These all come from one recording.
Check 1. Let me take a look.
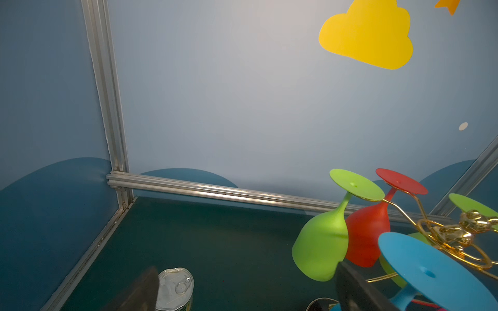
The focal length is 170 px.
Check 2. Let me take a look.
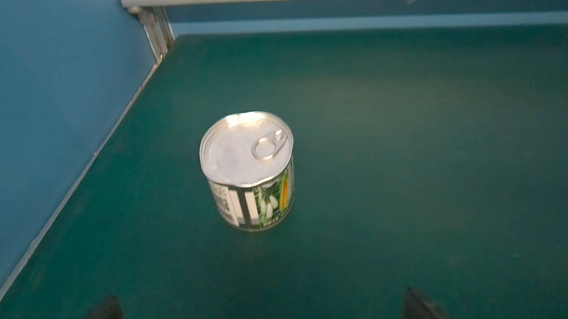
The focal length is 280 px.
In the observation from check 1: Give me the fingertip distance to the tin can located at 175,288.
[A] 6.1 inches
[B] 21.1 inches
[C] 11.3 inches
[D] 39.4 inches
[C]
